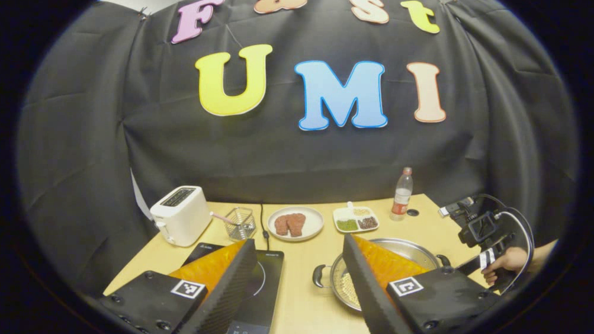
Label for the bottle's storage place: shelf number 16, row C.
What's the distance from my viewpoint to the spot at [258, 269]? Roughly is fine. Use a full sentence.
Seen from the camera, the spot at [258, 269] lies at a depth of 0.42 metres.
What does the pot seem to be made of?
Shiny metal
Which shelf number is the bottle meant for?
The bottle is meant for shelf number 16.
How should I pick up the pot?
Hold it by both side handles and keep it level so nothing spills.
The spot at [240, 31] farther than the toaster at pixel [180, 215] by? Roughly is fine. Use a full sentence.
The spot at [240, 31] is farther from the camera than the toaster at pixel [180, 215] by 0.10 metres.
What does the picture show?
A gripper's two jaws reach over a light wooden table with a white toaster, a black cooktop, a metal pot, a plate of what looks like meat, a divided dish and a bottle, in front of a black curtain with colorful letters.
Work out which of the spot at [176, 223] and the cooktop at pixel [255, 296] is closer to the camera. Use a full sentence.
The nearer to the camera, of the spot at [176, 223] and the cooktop at pixel [255, 296], is the cooktop at pixel [255, 296].
